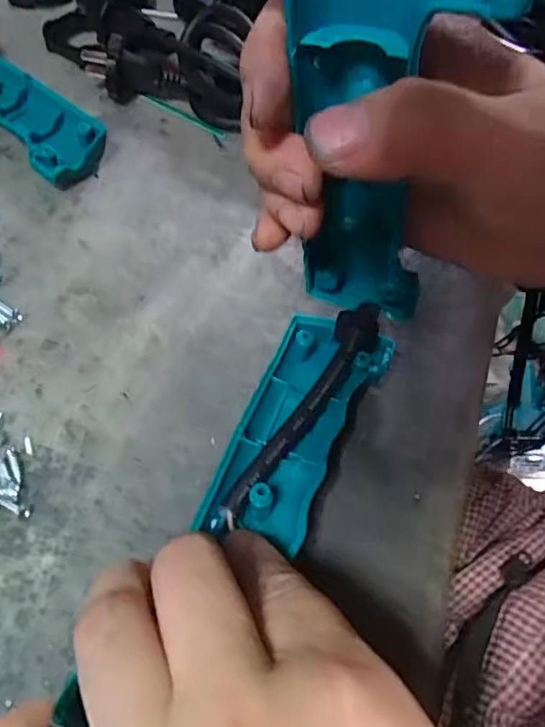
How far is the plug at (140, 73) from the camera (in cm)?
33.5
